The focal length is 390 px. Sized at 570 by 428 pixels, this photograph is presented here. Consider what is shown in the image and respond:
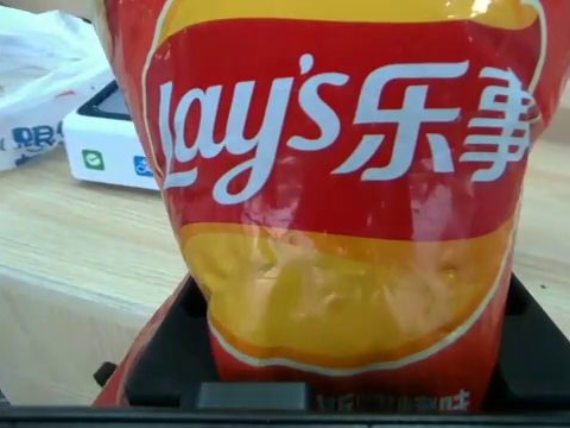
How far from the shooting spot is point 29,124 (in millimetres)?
366

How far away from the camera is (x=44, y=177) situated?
365 mm

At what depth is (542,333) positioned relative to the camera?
0.075 metres

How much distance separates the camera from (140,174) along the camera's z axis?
33.5cm

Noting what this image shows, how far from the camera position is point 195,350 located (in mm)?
77

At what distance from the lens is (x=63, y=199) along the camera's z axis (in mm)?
341

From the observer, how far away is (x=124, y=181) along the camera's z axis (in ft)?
1.127

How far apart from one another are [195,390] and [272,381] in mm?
14

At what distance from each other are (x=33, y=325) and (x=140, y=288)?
112mm

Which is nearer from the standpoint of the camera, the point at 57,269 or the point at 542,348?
the point at 542,348

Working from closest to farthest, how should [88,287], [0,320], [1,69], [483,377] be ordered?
[483,377] < [88,287] < [0,320] < [1,69]

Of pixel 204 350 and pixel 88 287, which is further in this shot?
pixel 88 287

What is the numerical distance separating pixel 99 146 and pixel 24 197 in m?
0.078

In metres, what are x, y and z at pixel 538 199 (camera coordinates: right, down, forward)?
(0.236, -0.014, 0.346)

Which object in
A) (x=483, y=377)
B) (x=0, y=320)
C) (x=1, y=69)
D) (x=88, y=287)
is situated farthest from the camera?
(x=1, y=69)

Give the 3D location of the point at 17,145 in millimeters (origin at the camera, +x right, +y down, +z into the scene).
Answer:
(-238, -61, 366)

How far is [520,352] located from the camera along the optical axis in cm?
7.1

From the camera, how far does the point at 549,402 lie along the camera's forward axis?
0.062 meters

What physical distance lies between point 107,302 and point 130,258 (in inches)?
1.51

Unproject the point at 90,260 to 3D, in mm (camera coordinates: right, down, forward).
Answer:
(-136, 33, 285)

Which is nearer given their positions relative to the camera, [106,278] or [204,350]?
[204,350]

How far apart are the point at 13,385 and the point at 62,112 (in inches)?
11.84

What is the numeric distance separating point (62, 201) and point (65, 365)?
0.138 meters
